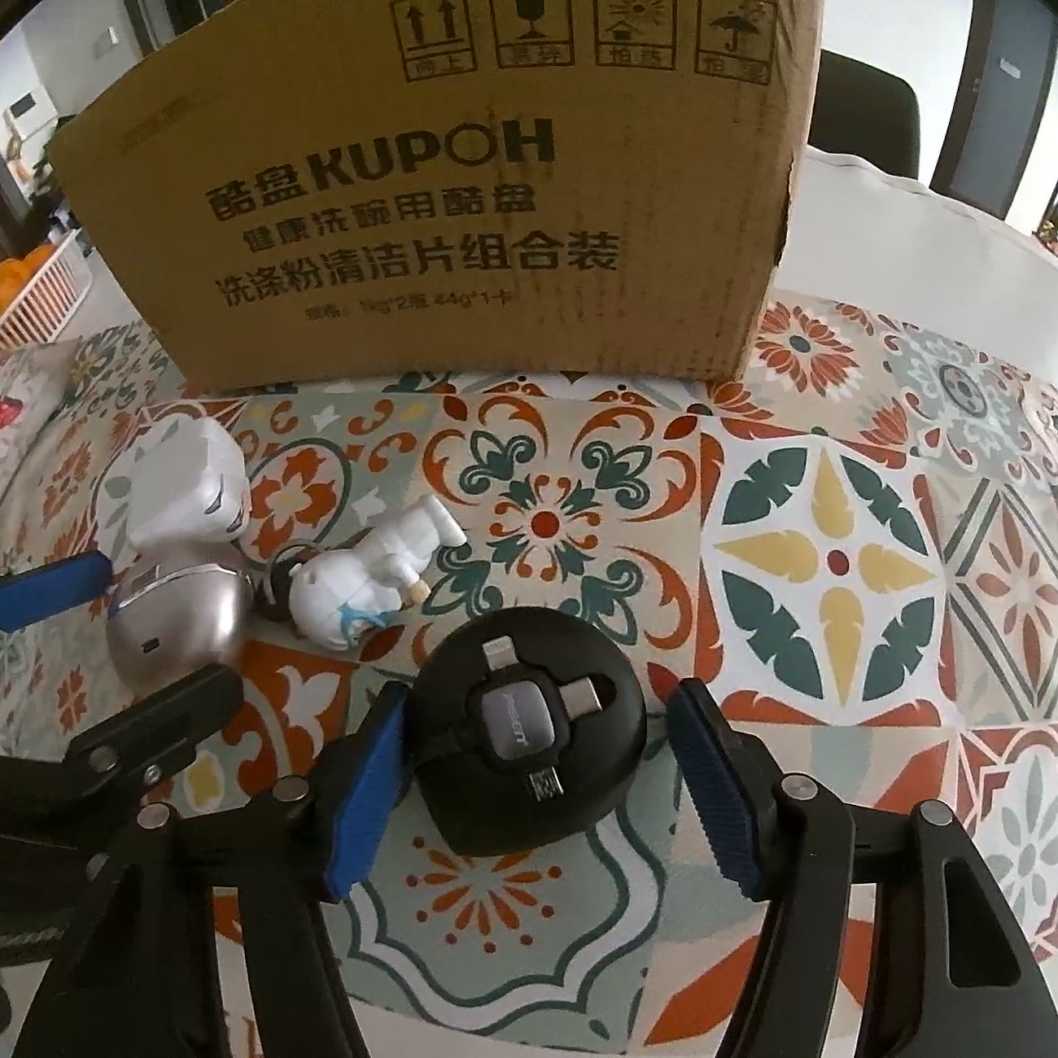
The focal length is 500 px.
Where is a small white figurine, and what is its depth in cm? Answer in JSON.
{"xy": [343, 592], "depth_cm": 11.8}
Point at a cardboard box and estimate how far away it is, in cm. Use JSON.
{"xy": [312, 189], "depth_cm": 9.9}
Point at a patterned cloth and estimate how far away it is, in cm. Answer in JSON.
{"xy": [913, 563], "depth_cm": 13.3}
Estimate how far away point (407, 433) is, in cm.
16.8
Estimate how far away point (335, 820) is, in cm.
6.8
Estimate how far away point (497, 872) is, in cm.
10.9
